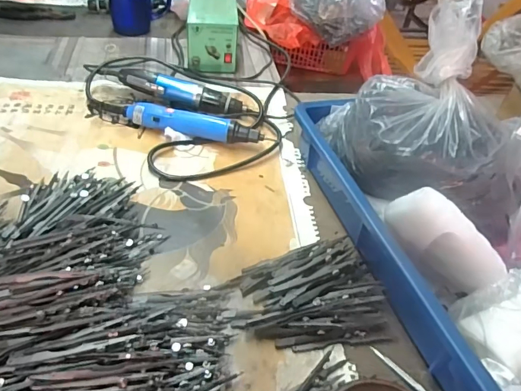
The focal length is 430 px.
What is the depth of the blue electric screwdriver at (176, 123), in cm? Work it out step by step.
Edge pixels: (88, 103), (264, 139)
Actual span across the line of sight ≈ 27.0 cm
Apparent span = √((264 − 88)² + (139 − 103)²) = 180 px
Depth = focal length × actual span / apparent span = 430 × 27.0 / 180 = 64.5 cm
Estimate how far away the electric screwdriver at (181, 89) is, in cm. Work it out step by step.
Edge pixels: (118, 78), (247, 110)
Actual span across the line of sight ≈ 21.4 cm
Apparent span = √((247 − 118)² + (110 − 78)²) = 133 px
Depth = focal length × actual span / apparent span = 430 × 21.4 / 133 = 69.2 cm
